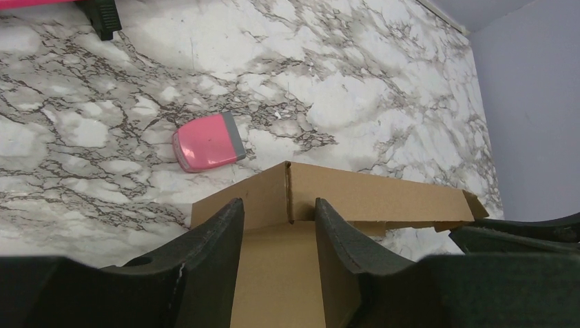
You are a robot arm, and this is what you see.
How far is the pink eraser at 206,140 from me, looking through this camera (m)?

0.241

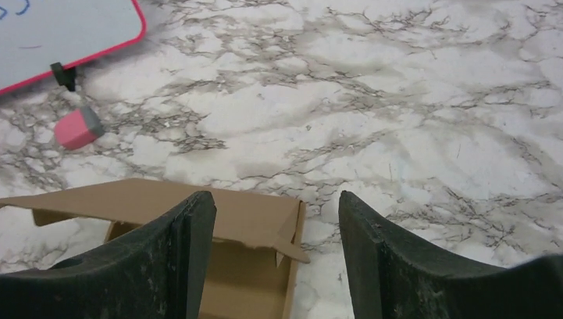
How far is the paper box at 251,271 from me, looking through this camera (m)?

0.356

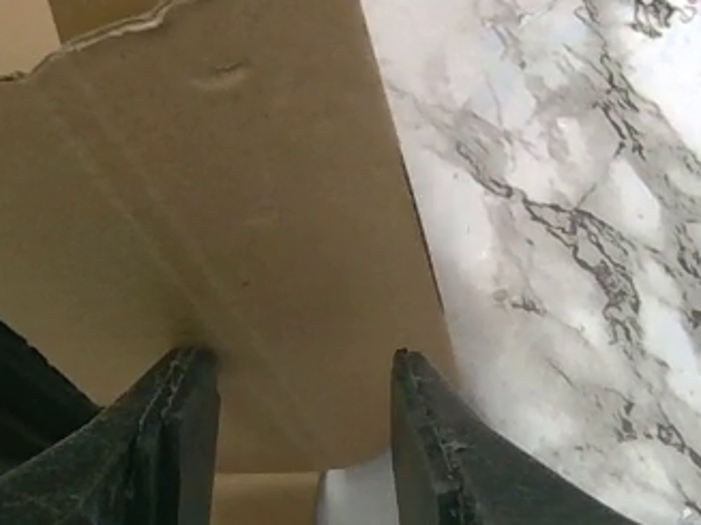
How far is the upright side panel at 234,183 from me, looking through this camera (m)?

0.118

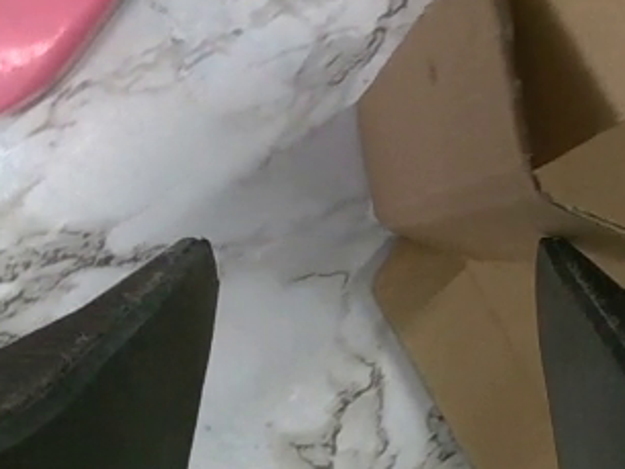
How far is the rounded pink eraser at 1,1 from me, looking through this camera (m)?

0.201

